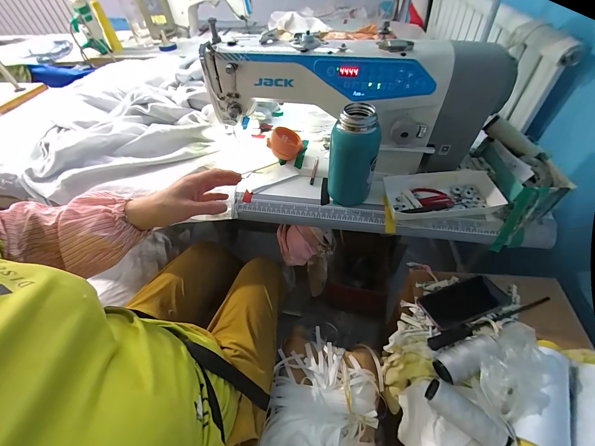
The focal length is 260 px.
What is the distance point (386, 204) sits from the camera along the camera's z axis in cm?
49.8

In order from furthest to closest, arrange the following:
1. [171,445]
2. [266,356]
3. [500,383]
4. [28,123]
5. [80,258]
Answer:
[28,123], [266,356], [500,383], [80,258], [171,445]

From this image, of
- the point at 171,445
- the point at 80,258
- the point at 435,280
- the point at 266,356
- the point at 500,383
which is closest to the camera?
the point at 171,445

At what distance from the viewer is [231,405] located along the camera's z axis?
39.4cm

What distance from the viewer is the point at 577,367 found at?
0.43 metres

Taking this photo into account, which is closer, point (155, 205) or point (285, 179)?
point (155, 205)

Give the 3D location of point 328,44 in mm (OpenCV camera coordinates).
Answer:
(52, -302, 440)

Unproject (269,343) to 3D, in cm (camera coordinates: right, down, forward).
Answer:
(-5.7, 24.3, 52.6)

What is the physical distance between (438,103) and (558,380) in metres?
0.47

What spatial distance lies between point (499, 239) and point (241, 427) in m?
0.53

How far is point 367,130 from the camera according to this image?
1.257 ft

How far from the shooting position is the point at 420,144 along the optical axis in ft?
1.60

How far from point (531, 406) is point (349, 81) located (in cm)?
57.6

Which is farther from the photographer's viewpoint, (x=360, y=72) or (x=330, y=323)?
(x=330, y=323)

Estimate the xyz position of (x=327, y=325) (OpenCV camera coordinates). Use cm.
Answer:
(12.6, 42.8, 108.6)

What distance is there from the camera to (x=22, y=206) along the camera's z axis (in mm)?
343

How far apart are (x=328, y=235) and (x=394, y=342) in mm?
285

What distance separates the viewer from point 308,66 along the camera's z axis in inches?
17.20

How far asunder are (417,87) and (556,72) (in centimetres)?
45.5

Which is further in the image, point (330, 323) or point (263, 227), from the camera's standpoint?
point (263, 227)

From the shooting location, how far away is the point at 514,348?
0.42 m

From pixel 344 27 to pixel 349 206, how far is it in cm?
137.2

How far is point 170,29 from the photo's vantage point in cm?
131.4
